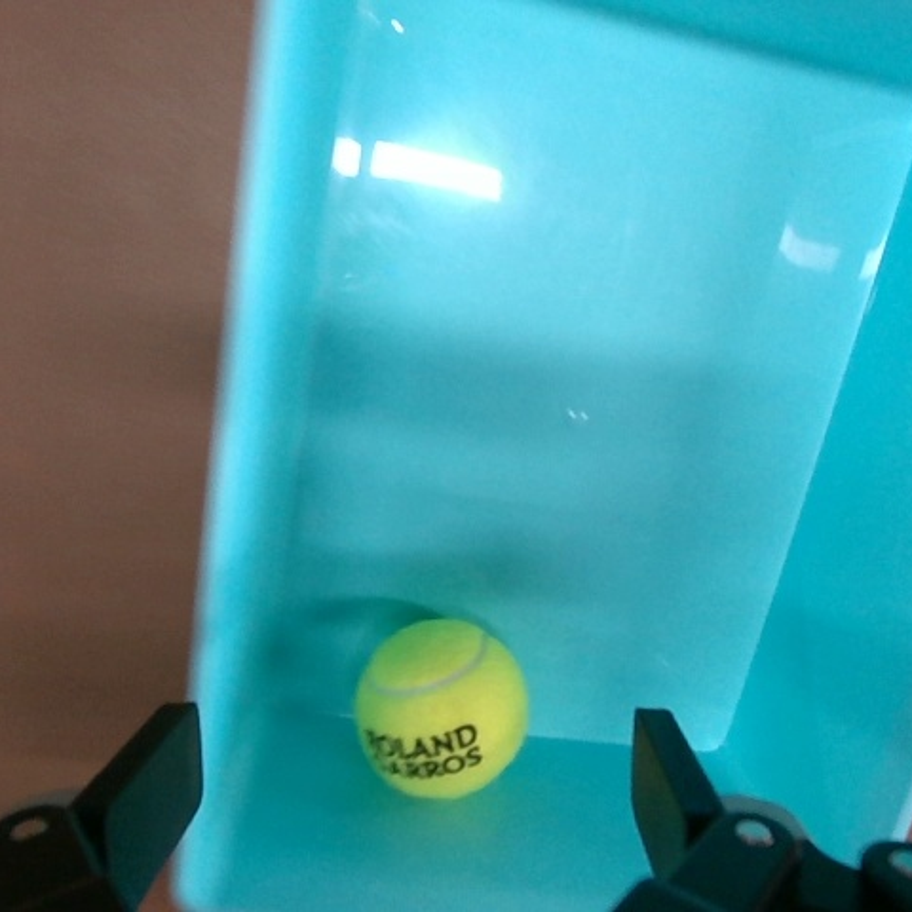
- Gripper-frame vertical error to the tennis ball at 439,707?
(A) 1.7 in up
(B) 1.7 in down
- (B)
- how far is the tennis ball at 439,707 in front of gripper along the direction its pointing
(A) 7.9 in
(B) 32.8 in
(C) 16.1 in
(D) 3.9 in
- (D)
